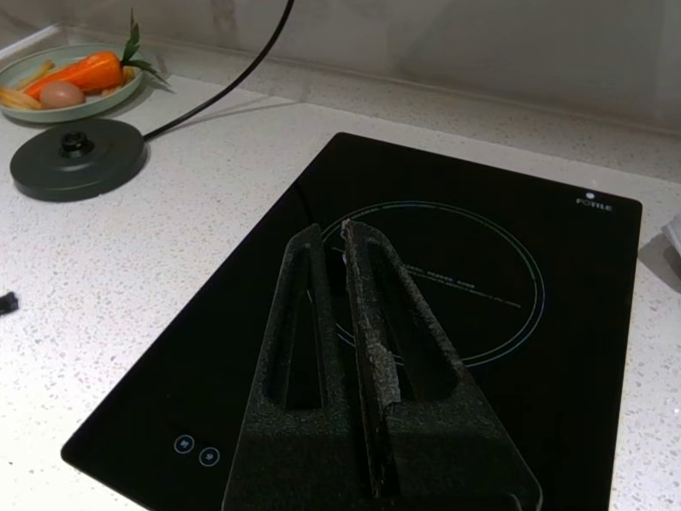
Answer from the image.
How far from the camera would you say point x=94, y=399 is? (in inches) 14.3 inches
What distance is point x=649, y=244 from the camera at? (in inches) 18.9 inches
What's the range from the camera to point x=50, y=189? (in inches) 20.2 inches
Can you tell if point x=403, y=234 is closer to the camera than point x=58, y=76? Yep
Could you estimate how far point x=110, y=281 is from the camera? (in inches) 17.5 inches
So how far away from us is point x=334, y=150 in this picture? (in inches) 22.7 inches
I need the actual distance from point x=58, y=76 to point x=94, y=399, not the on-screen one. (in inches) 17.7 inches
